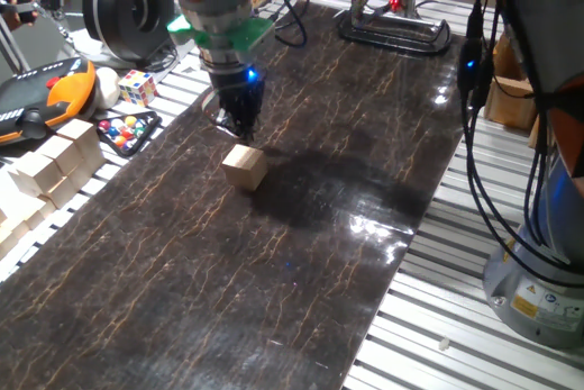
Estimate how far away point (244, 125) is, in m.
0.902
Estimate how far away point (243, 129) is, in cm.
90.4
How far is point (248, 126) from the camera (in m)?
0.930
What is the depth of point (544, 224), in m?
0.682
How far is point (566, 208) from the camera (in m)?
0.669
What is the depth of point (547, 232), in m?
0.677
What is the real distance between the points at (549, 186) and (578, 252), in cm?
9.4
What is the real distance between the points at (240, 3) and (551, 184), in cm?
48.9
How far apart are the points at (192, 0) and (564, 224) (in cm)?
57.0
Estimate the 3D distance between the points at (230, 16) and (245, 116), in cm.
20.2
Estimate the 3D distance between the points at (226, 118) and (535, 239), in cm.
51.3
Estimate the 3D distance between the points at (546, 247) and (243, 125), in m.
0.524
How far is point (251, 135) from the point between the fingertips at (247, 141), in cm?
1.5
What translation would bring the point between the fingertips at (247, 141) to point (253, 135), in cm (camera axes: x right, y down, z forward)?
1.2, -0.9, -1.1
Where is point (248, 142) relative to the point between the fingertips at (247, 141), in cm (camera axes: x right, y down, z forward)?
0.5, 0.4, -1.8
